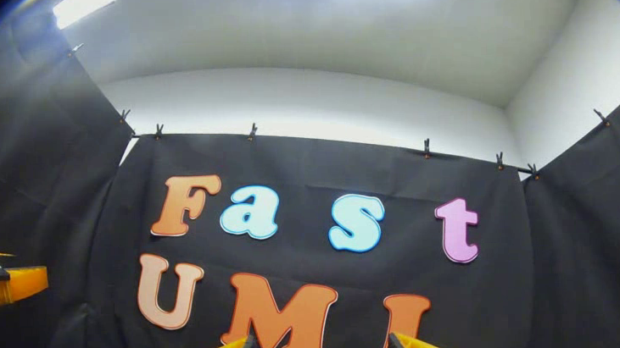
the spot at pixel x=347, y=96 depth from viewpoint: 262.7 cm
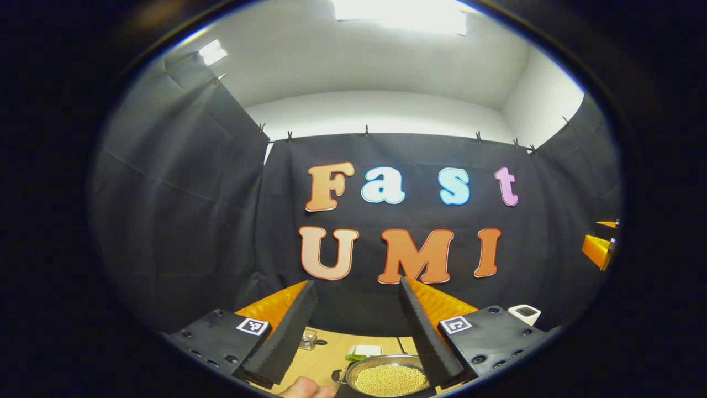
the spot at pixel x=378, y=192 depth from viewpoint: 93.7 cm
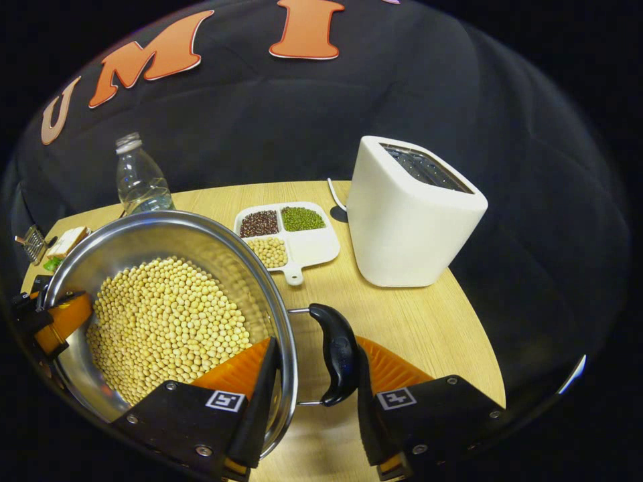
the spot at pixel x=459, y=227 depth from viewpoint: 18.5 cm
